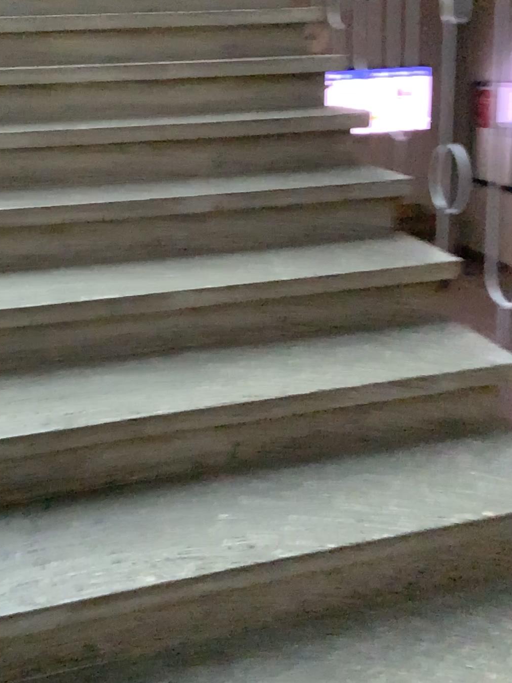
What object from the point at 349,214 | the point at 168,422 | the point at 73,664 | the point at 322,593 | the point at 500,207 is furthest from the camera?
the point at 349,214

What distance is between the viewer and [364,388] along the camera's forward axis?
1700 mm

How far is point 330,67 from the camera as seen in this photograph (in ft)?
8.13

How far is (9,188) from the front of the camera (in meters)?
2.20

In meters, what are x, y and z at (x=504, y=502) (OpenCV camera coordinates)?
(0.46, 0.30, 1.52)

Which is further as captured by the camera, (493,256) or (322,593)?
(493,256)

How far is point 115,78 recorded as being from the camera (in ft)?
8.42

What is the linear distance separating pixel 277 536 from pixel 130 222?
3.21ft

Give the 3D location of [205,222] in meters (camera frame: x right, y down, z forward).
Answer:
(-0.13, -0.32, 2.11)

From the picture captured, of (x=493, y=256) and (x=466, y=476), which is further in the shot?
(x=493, y=256)

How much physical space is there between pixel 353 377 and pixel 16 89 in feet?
4.90

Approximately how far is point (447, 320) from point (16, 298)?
1043 mm

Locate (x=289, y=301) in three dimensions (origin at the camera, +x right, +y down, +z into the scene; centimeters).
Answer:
(8, -10, 192)

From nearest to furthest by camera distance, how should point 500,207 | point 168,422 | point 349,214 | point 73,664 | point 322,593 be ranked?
point 73,664 < point 322,593 < point 168,422 < point 500,207 < point 349,214

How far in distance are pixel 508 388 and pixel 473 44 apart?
0.78 m

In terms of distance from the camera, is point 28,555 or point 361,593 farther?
point 361,593

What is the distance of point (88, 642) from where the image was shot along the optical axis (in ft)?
4.53

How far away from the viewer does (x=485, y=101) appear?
1.75 m

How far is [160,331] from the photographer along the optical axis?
1.86m

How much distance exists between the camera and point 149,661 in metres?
1.39

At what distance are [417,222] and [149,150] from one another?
801 millimetres

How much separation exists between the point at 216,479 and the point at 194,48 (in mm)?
1696

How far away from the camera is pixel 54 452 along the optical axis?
5.12 feet
